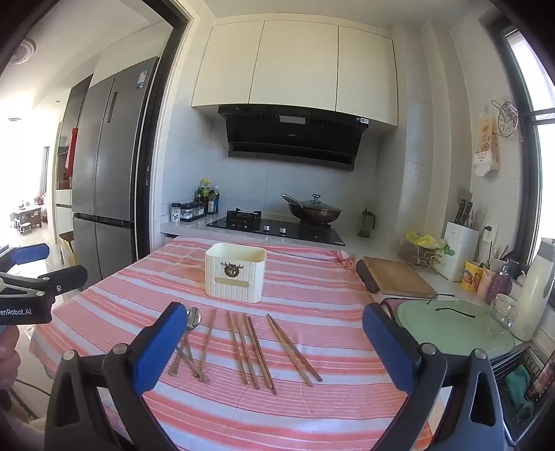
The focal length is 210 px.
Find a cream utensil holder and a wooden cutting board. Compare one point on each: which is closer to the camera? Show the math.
Cream utensil holder: at (234, 271), depth ≈ 54.7 cm
Wooden cutting board: at (395, 278), depth ≈ 64.1 cm
Depths: 54.7 < 64.1
Closer to the camera: cream utensil holder
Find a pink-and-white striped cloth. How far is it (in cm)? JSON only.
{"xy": [316, 299], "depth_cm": 62.3}
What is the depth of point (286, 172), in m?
1.490
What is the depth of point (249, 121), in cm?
121.9
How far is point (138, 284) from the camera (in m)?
0.552
